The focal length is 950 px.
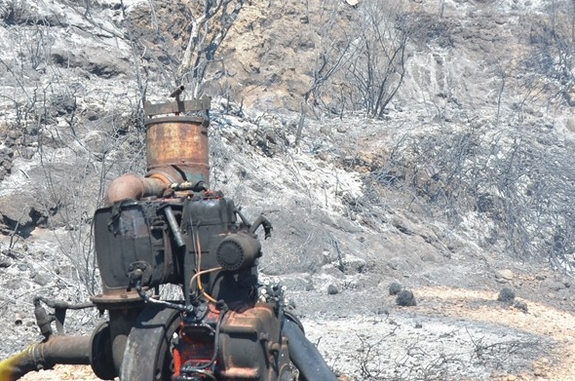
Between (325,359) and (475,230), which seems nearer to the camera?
(325,359)

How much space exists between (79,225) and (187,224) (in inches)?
311

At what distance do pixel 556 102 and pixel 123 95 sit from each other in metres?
11.4

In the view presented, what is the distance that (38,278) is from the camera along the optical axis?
1188 centimetres

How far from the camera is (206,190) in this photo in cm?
532

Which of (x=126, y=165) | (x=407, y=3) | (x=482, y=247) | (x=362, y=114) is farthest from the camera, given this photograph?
(x=407, y=3)

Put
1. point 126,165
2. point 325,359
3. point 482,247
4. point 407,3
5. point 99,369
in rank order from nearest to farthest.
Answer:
point 99,369
point 325,359
point 126,165
point 482,247
point 407,3

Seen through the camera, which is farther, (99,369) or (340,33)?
(340,33)

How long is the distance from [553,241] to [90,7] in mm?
10481

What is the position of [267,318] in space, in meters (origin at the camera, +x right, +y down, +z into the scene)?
(-0.10, 0.64, 4.80)

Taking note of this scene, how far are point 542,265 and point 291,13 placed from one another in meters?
9.19

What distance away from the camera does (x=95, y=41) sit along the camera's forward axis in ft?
60.9

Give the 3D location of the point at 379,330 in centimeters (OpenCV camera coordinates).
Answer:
(97, 148, 1020)

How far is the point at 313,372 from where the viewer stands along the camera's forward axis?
567 centimetres

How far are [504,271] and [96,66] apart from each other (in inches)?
326

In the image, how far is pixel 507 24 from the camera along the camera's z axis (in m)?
25.2

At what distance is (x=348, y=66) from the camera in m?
22.1

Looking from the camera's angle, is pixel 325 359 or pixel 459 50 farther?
pixel 459 50

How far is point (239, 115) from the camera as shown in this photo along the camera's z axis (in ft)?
58.0

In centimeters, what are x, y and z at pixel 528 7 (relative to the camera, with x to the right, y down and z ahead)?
(643, -490, 2580)

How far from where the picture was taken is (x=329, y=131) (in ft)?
63.8

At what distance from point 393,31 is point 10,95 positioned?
11589 millimetres

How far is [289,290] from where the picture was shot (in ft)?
42.2
